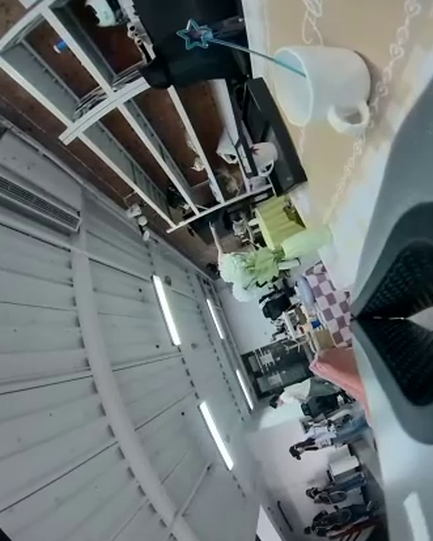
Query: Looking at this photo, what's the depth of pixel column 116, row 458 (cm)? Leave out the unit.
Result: 134
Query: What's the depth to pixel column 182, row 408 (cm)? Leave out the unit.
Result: 270
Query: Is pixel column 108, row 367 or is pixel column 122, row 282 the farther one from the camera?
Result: pixel column 122, row 282
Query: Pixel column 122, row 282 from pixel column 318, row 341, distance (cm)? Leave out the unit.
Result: 289
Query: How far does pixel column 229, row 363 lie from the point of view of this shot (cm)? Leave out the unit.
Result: 455
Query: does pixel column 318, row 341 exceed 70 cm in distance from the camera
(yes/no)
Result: Yes.
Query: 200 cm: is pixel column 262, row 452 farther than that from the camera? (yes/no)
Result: Yes.
